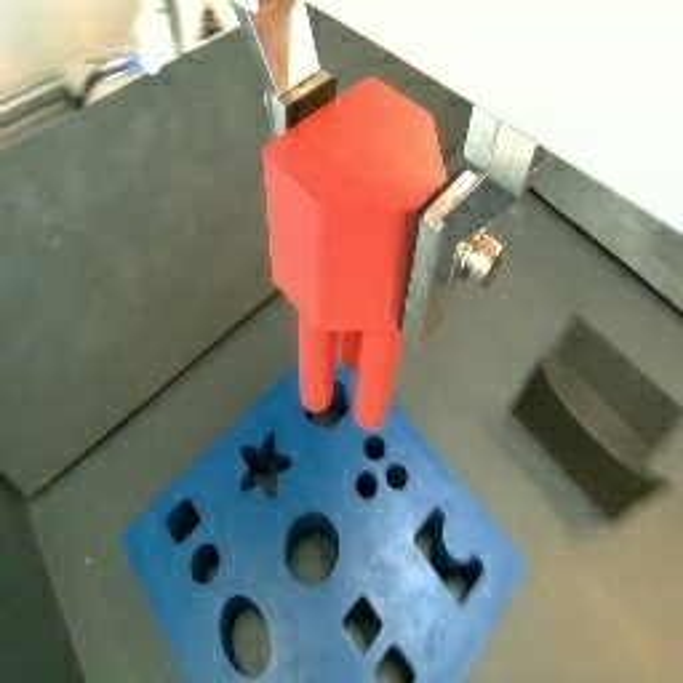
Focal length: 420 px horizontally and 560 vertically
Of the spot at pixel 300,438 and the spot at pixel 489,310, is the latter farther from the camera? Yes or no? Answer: yes
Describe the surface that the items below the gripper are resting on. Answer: a plain grey surface with raised sides
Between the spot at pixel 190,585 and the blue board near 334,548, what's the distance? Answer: 4.7 in or so.
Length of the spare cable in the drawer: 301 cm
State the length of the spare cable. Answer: 301 cm
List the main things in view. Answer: gripper fingers, red pronged block, blue board with holes, dark block with a curved cutout
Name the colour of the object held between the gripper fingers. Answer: red
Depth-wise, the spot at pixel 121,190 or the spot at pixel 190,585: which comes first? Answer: The spot at pixel 190,585 is closer to the camera.
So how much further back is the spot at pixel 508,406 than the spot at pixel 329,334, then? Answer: It's 10.7 in deeper.
